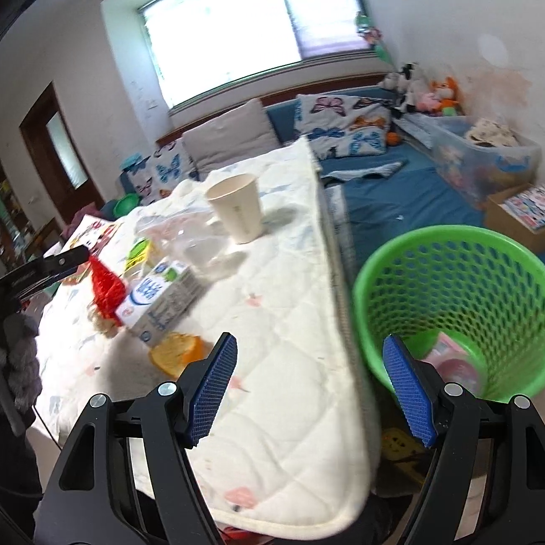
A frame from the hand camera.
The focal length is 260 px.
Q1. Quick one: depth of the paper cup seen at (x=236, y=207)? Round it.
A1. approximately 32 centimetres

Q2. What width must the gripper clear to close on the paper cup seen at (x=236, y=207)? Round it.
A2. approximately 6 centimetres

